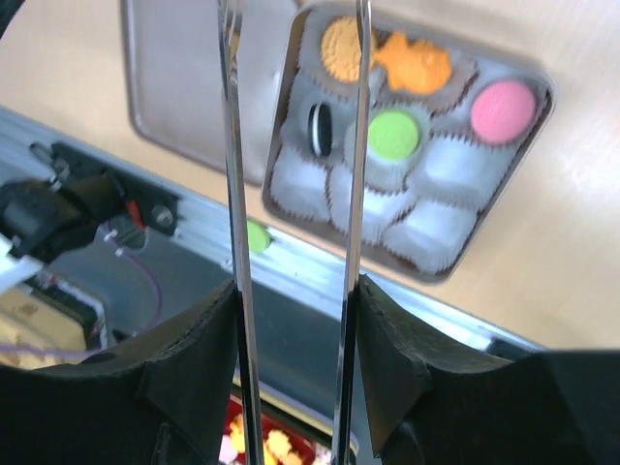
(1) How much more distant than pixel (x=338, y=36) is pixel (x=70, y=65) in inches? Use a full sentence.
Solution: From the camera, pixel (x=70, y=65) is more distant than pixel (x=338, y=36) by 5.6 inches.
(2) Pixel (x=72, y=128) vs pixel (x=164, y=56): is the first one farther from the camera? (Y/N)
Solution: Y
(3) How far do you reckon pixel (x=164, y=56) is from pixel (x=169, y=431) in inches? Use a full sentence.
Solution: The 3D distance between pixel (x=164, y=56) and pixel (x=169, y=431) comes to 15.6 inches.
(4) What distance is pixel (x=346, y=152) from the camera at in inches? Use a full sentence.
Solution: The range from the camera to pixel (x=346, y=152) is 13.1 inches.
